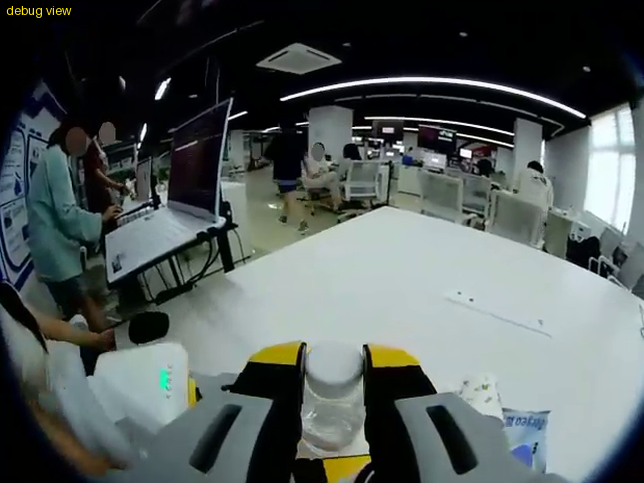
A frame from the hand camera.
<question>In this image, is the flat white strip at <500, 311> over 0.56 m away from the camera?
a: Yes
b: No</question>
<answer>b</answer>
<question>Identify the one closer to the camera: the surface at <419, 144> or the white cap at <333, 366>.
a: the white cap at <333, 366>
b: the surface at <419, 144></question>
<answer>a</answer>
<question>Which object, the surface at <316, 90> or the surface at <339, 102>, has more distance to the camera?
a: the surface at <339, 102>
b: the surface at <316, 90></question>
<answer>a</answer>
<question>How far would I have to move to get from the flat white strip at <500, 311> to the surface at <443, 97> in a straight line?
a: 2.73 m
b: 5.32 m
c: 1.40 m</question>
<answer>b</answer>
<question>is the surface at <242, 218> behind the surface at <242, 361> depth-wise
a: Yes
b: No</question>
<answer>a</answer>
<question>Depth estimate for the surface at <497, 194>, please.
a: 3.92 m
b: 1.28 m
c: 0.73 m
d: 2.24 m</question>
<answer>b</answer>
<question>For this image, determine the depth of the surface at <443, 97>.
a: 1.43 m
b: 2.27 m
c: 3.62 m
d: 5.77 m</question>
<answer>c</answer>
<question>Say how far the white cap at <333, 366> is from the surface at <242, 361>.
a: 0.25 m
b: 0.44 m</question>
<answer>a</answer>
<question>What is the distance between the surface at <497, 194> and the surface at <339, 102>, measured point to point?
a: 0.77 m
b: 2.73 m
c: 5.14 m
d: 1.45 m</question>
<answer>c</answer>
